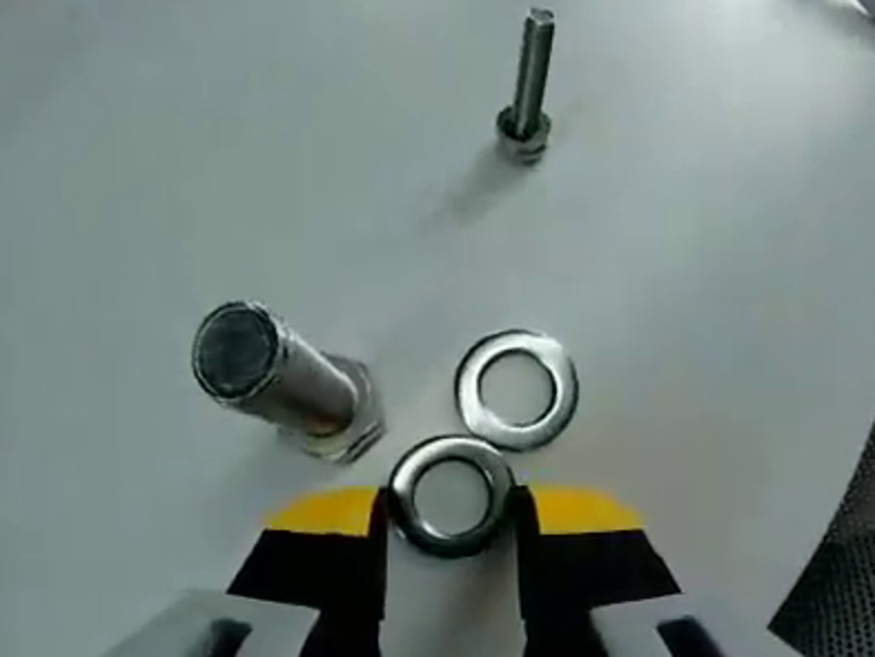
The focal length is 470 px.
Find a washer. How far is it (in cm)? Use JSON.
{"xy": [515, 437], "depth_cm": 13.0}
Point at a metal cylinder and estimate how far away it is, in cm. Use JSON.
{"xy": [539, 25], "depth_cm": 11.8}
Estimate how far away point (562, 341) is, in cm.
14.2
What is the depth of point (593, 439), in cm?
13.0
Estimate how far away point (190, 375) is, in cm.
14.0
